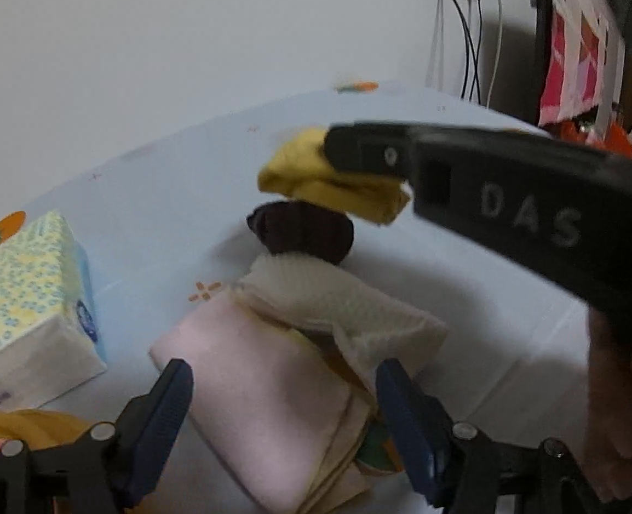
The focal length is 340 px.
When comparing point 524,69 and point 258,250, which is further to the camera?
point 524,69

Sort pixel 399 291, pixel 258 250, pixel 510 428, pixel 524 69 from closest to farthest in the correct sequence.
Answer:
pixel 510 428 → pixel 399 291 → pixel 258 250 → pixel 524 69

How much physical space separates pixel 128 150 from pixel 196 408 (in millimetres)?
404

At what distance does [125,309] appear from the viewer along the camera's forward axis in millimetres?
178

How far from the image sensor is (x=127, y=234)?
0.242 metres

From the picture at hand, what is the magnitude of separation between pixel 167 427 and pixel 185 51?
0.456 metres

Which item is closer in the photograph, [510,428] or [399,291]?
[510,428]

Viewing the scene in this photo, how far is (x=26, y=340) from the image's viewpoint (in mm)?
105

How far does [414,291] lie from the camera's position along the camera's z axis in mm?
182

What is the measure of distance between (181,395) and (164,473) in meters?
0.052

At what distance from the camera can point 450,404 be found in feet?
0.426

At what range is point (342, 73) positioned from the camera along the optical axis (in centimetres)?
52.9

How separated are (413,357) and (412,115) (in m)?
0.370

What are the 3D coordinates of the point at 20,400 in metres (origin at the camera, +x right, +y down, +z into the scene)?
(-0.152, 0.072, 0.111)

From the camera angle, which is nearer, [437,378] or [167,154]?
[437,378]

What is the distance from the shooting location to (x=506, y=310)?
167 mm

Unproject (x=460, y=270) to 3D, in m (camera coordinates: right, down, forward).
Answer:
(0.088, 0.007, 0.192)

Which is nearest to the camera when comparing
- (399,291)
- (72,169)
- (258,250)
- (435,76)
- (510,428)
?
(510,428)

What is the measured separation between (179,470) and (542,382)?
173mm

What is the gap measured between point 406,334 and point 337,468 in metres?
0.059

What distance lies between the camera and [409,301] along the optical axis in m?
0.176

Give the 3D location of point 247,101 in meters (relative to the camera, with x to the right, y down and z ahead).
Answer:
(-0.099, -0.238, 0.465)

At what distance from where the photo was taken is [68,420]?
9.0 centimetres
